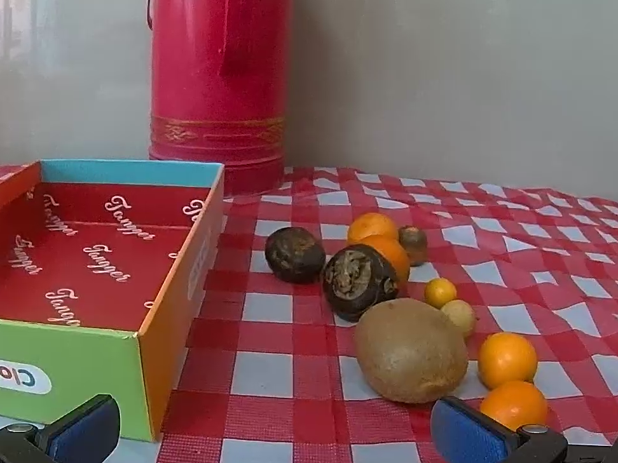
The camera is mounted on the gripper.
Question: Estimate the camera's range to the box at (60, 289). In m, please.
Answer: about 0.286 m

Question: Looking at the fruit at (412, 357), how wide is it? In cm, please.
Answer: about 5.1 cm

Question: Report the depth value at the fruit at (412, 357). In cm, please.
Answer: about 20.3 cm

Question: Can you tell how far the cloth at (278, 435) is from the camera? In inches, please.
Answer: about 7.8 in

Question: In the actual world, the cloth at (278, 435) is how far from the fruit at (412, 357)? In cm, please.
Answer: about 6.8 cm

